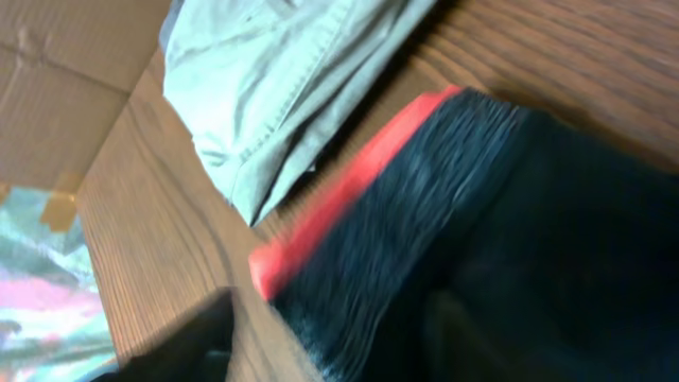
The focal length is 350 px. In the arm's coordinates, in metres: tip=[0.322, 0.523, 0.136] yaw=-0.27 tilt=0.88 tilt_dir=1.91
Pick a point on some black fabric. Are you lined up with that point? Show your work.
Black fabric: at (501, 249)
Where the gripper would land if lowered vertically: (470, 296)
Offset right in the image ≈ 0.029 m
Offset up in the image ≈ 0.024 m
Image right, in the arm's axes = (cos(yaw), sin(yaw)) = (cos(-0.27), sin(-0.27)) = (0.964, -0.267)
Image up, in the arm's axes = (-sin(yaw), cos(yaw)) = (0.267, 0.964)
Move = offset right × image right + offset up × image up = 0.029 × (0.964, -0.267) + 0.024 × (0.267, 0.964) = (0.034, 0.015) m
New position = tip + move = (0.322, 0.523) + (0.034, 0.015) = (0.356, 0.538) m
Distance to move = √(0.034² + 0.015²) = 0.037 m
Lined up (within 0.02 m)? 0.037 ≥ 0.02, so no
